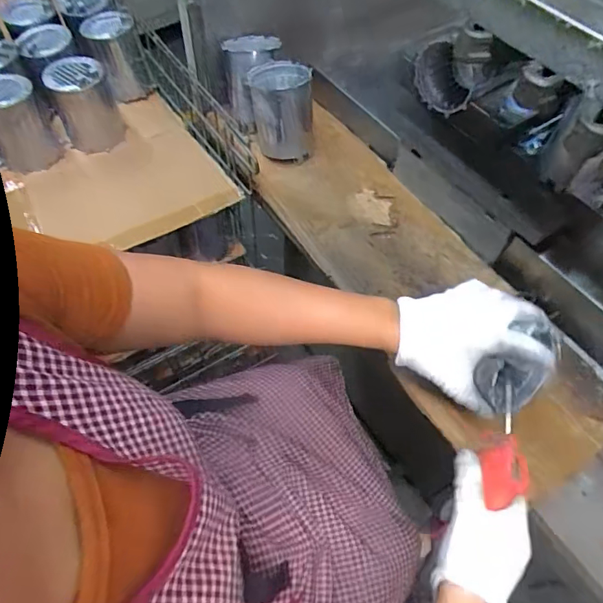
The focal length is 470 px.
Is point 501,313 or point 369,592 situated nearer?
point 501,313

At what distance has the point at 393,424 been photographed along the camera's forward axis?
3.779 feet

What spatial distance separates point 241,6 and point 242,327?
2.242 ft

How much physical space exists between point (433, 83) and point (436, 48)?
63mm

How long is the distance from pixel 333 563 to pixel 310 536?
0.041 meters

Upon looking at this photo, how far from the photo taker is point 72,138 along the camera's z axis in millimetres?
762

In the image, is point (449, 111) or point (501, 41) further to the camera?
point (449, 111)

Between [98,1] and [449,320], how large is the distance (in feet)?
2.543

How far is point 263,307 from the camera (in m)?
0.451

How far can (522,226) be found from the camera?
0.594 m

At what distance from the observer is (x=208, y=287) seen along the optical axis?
43.1 centimetres

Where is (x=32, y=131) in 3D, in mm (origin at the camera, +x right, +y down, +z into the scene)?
(-391, -247, 677)

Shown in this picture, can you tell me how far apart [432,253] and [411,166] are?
0.588ft

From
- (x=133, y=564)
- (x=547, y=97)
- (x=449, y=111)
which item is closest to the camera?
(x=133, y=564)

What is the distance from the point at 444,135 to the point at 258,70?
296mm

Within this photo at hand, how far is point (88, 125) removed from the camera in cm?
74.4

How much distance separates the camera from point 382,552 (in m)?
0.592

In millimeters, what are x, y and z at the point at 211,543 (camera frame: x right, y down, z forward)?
(-61, 163, 314)

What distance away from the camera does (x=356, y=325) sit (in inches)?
18.43

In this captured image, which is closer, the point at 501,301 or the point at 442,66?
the point at 501,301

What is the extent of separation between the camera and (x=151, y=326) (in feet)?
1.348

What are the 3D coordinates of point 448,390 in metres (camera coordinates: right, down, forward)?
(0.149, 0.090, 0.472)

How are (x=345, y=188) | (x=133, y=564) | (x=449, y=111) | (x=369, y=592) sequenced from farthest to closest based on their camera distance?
1. (x=345, y=188)
2. (x=449, y=111)
3. (x=369, y=592)
4. (x=133, y=564)
